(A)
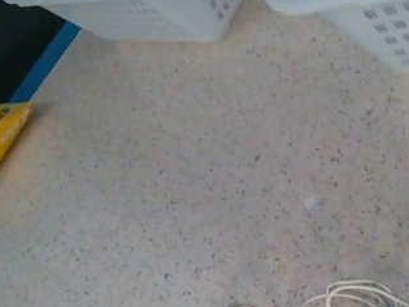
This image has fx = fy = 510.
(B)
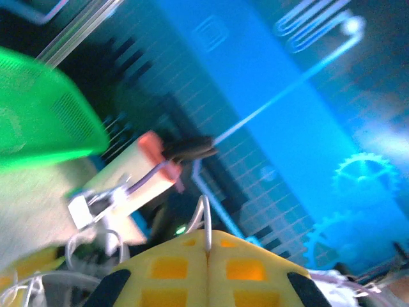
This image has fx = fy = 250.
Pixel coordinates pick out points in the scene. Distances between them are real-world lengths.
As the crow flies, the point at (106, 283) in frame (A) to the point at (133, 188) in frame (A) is 8 centimetres.
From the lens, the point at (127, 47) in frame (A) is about 58 centimetres away.
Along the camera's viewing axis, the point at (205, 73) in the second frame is 68 centimetres out.
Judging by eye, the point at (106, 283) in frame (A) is 39 centimetres from the camera.
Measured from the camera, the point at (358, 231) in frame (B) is 64 centimetres away.
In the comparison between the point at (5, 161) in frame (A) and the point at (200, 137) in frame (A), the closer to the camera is the point at (200, 137) in frame (A).
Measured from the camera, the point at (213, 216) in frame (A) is 36 centimetres away.
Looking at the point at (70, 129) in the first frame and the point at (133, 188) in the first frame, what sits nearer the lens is the point at (133, 188) in the first frame.
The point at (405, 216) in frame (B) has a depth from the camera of 62 centimetres.
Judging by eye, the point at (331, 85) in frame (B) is 62 centimetres from the camera.
